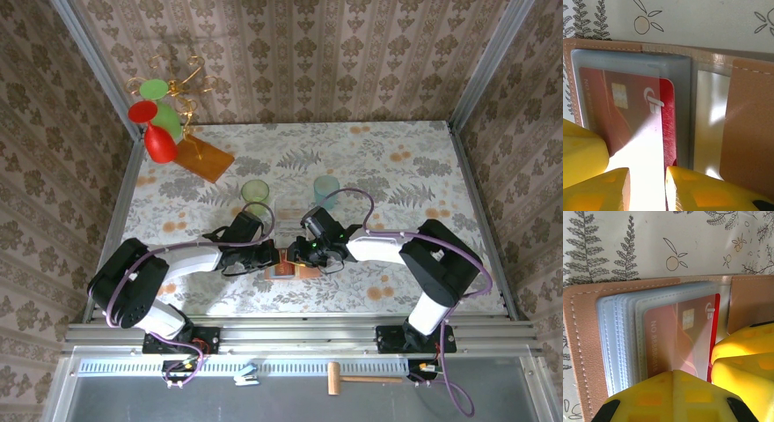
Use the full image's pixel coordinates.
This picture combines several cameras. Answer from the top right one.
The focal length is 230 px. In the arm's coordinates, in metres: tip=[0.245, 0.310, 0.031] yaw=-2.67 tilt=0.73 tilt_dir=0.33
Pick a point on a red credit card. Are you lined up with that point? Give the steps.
Red credit card: at (628, 109)
Where the gripper would land, going straight down: (656, 172)
Gap right in the image ≈ -0.014 m
Gap up in the image ≈ 0.025 m
Image right, in the arm's axes = (cos(yaw), sin(yaw)) = (cos(-2.67), sin(-2.67)) = (-0.891, -0.454)
Image up, in the arm's axes = (-sin(yaw), cos(yaw)) = (0.454, -0.891)
Move = gap right × image right + gap up × image up = -0.014 × (-0.891, -0.454) + 0.025 × (0.454, -0.891) = (0.024, -0.016) m
Goal = tip + move = (0.245, 0.310) + (0.024, -0.016) = (0.269, 0.294) m
Distance to move = √(0.024² + (-0.016)²) = 0.029 m
Lined up (within 0.02 m)? 0.029 ≥ 0.02, so no
